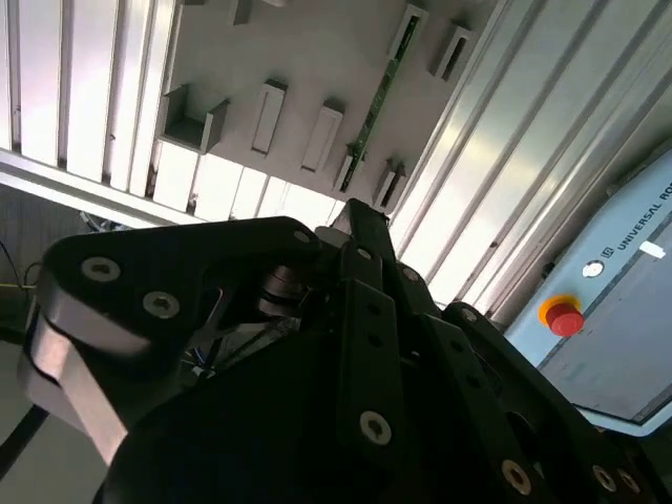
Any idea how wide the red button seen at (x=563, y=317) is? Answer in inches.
1.1 in
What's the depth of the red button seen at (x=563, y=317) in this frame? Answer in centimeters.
35.6 cm
